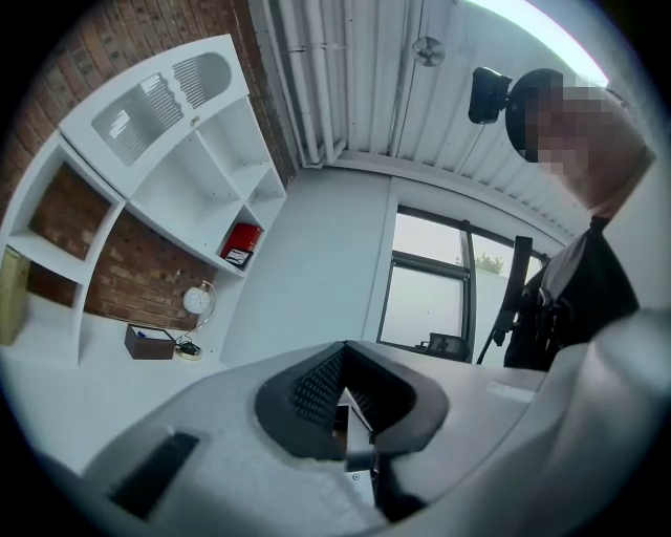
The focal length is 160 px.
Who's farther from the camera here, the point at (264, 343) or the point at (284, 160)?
point at (284, 160)
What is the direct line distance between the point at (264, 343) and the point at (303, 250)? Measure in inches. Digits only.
30.4
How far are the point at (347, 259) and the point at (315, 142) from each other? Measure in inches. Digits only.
43.4
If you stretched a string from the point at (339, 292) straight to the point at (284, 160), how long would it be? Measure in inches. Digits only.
54.4
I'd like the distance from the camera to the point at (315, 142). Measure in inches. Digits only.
47.2
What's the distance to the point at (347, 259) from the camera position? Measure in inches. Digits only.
48.3
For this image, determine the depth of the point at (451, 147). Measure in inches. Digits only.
47.0
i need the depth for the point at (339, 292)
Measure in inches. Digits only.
44.6
